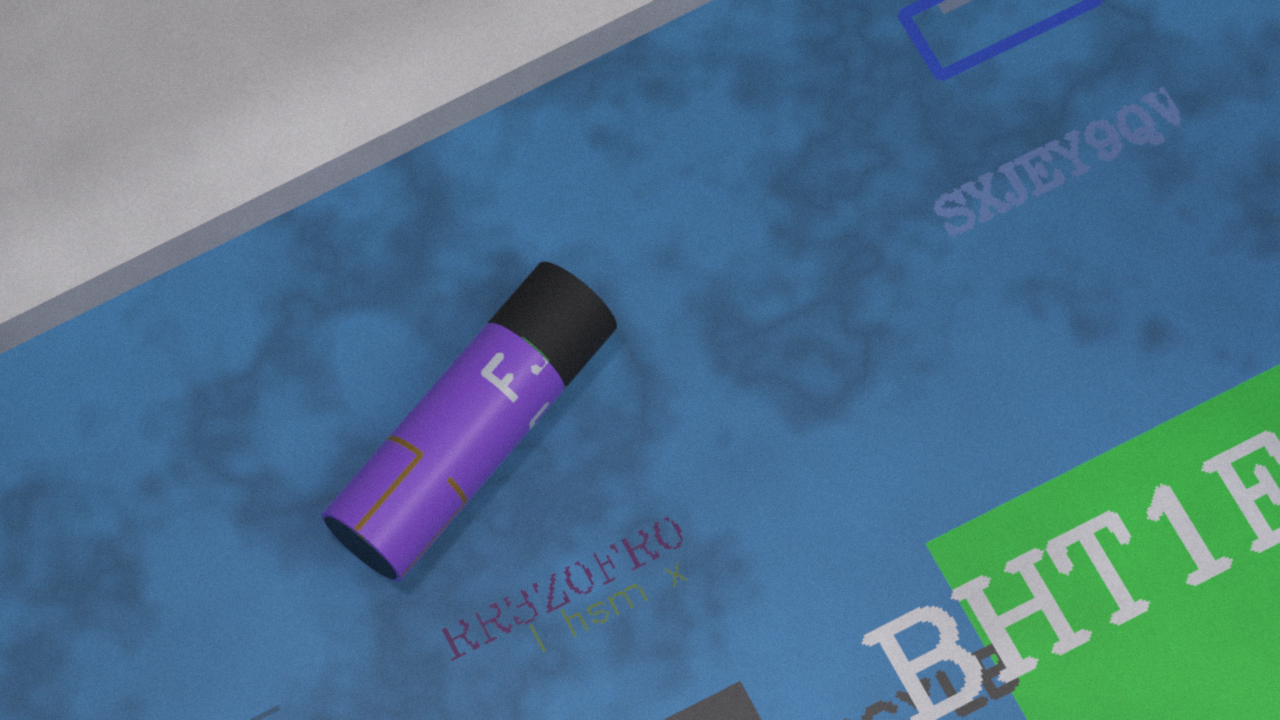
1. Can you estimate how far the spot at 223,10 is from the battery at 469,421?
11.1 cm
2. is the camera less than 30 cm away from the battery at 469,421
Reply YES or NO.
NO
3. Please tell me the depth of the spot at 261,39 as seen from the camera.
76.3 cm
